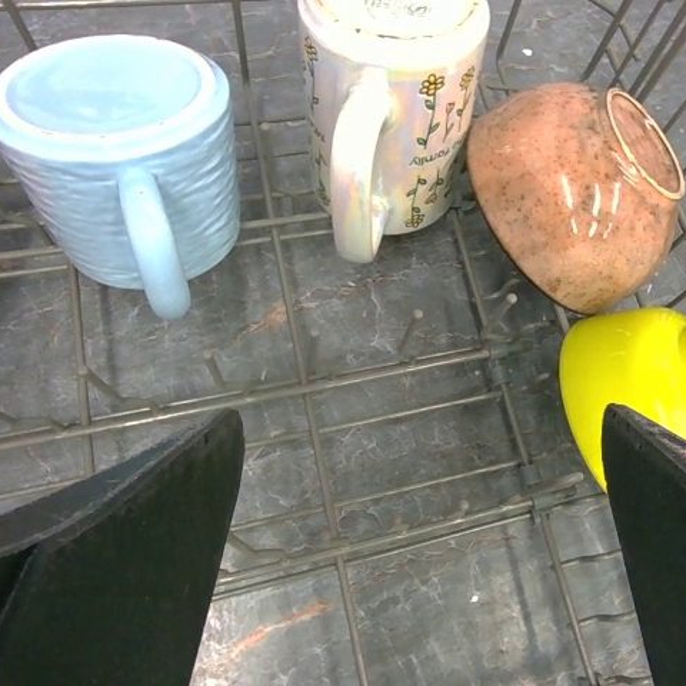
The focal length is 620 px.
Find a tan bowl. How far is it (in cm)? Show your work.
Pixel: (576, 192)
Edge pixels: (517, 94), (646, 283)
Span in the image = sqrt((646 - 517)^2 + (283 - 94)^2) = 229 px
True span ≈ 11.5 cm
Depth = focal length * true span / span in the image = 620 * 11.5 / 229 = 31.1 cm
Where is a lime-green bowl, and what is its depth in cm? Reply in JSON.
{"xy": [665, 386], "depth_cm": 27.1}
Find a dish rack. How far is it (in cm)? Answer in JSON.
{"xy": [306, 393], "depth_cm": 36.3}
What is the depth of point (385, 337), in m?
0.38
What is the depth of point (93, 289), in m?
0.36
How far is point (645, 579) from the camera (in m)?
0.12
